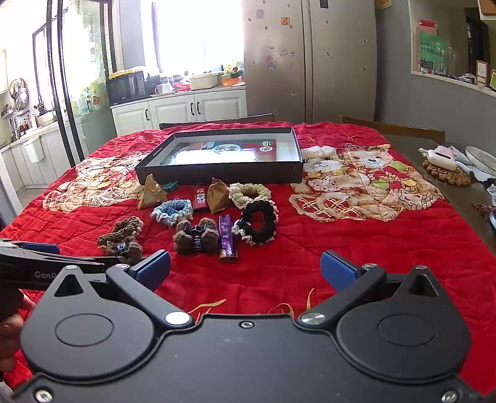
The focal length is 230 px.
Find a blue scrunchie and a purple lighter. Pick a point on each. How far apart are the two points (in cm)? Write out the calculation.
Blue scrunchie: pixel (172, 212), depth: about 33.7 cm
Purple lighter: pixel (228, 239), depth: about 27.8 cm
Difference in the image plane: about 9.4 cm
Depth difference = 33.7 - 27.8 = 5.9 cm
Total distance = sqrt(difference in the image plane^2 + depth difference^2) = sqrt(9.4^2 + 5.9^2) = 11.1 cm
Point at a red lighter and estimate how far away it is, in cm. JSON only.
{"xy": [201, 198], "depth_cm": 36.1}
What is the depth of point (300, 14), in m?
1.101
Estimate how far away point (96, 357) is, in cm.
3.4
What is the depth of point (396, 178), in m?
0.387
